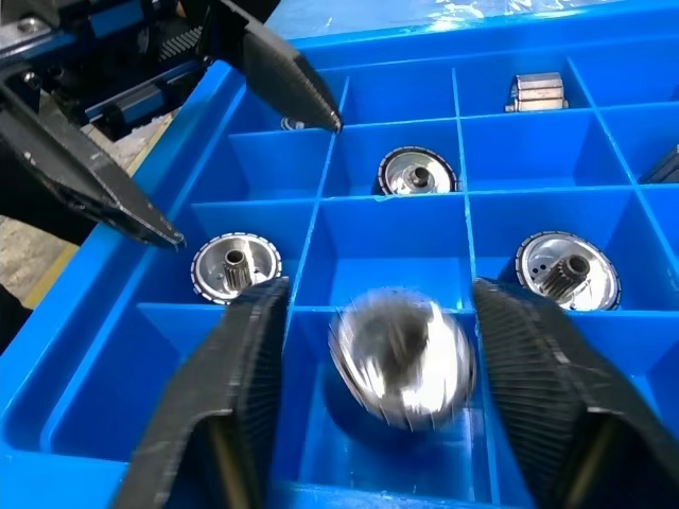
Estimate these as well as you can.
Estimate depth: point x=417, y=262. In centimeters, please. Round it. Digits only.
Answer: 17
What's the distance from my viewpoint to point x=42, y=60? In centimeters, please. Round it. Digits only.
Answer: 13
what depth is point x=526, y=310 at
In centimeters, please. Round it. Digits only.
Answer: 8
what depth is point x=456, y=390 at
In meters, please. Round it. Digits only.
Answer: 0.08
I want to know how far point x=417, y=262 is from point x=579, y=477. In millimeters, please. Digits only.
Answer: 114
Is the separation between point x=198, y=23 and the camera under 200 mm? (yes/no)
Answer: Yes
